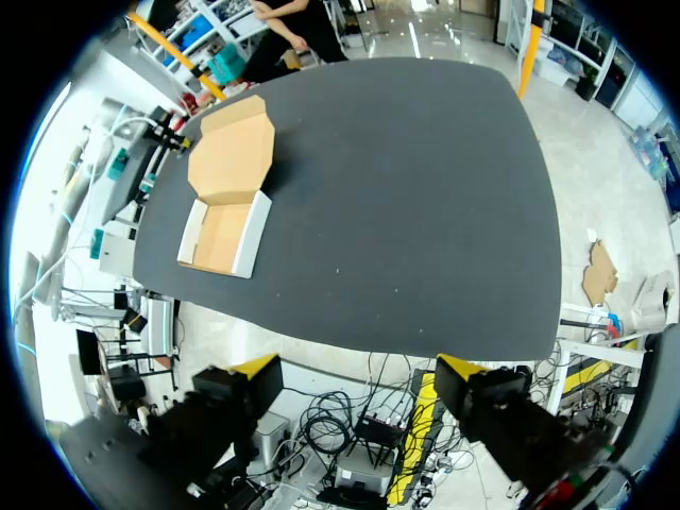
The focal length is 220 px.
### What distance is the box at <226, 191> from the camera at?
roughly 0.346 m

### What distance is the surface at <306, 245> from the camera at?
roughly 0.331 m

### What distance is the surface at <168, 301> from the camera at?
roughly 1.288 m

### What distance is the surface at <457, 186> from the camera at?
roughly 0.291 m

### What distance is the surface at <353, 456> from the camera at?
roughly 0.719 m

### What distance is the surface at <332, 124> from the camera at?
roughly 0.367 m

